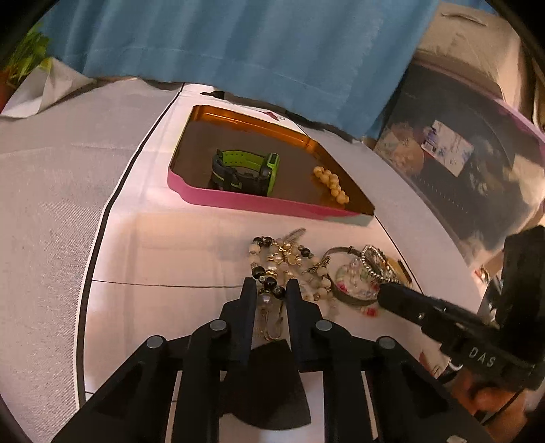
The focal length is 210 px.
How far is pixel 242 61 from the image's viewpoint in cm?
37.8

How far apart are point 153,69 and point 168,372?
0.597 meters

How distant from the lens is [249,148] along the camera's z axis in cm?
28.7

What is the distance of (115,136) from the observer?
19.3cm

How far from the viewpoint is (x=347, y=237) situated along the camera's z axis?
21.6 cm

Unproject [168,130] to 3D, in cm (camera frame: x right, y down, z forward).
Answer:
(-14.2, -14.0, 24.3)

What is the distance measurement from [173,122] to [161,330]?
0.300 meters

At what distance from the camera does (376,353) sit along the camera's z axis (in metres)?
0.061

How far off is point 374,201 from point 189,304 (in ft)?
1.093

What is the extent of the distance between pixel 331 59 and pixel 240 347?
0.592 metres

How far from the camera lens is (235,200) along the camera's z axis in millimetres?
172

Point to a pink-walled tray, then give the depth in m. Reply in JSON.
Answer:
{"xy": [259, 201], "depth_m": 0.180}

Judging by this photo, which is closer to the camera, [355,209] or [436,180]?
[355,209]

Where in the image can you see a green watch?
(245, 170)

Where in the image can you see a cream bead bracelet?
(330, 184)

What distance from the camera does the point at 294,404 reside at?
0.086 m

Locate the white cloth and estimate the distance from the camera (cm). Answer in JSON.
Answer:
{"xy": [164, 245], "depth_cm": 12.8}

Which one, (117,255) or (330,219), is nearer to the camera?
(117,255)

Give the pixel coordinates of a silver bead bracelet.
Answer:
[375,262]

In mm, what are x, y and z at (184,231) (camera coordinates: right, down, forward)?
(-62, 0, 142)

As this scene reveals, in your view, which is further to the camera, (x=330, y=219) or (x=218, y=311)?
(x=330, y=219)

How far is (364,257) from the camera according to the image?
200 mm
